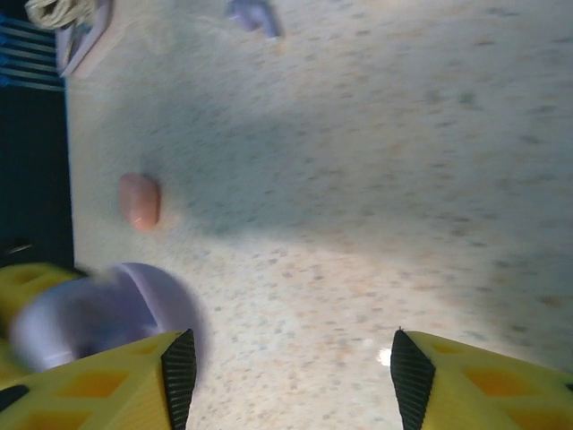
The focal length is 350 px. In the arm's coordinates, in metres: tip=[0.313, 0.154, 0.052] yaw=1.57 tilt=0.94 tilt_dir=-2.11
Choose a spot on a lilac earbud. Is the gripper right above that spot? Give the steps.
Lilac earbud: pixel (252, 13)
Going straight down, the gripper lands at: (393, 313)
Error right in the image ~ -0.070 m
Error up in the image ~ 0.130 m
Image right, in the arm's axes = (cos(yaw), sin(yaw)) = (cos(1.57), sin(1.57)) = (0.001, 1.000)
Image up, in the arm's axes = (-sin(yaw), cos(yaw)) = (-1.000, 0.001)
Move = error right * image right + error up * image up = -0.070 * (0.001, 1.000) + 0.130 * (-1.000, 0.001) = (-0.130, -0.070) m
Target = tip + move = (0.313, 0.154) + (-0.130, -0.070) = (0.183, 0.084) m
Distance to move = sqrt((-0.130)**2 + (-0.070)**2) = 0.148 m
Lined up (within 0.02 m)? 0.148 >= 0.02, so no
